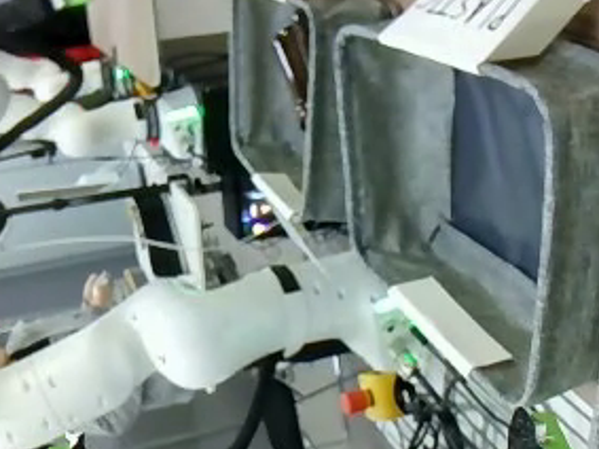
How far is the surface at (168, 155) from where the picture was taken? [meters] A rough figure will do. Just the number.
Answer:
2.2
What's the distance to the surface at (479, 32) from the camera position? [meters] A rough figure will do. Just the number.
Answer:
0.5
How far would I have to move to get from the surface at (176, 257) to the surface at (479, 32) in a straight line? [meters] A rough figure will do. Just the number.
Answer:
2.1
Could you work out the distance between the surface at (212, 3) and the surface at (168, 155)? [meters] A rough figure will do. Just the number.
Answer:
0.4
